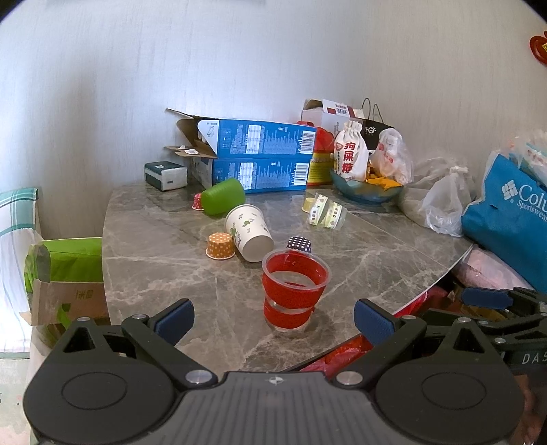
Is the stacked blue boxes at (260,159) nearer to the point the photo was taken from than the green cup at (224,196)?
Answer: No.
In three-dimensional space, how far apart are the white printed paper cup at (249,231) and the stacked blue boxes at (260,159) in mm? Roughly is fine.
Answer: 347
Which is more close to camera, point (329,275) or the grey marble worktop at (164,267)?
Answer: point (329,275)
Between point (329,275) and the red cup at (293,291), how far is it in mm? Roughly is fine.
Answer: 45
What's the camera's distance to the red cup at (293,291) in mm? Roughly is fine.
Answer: 241
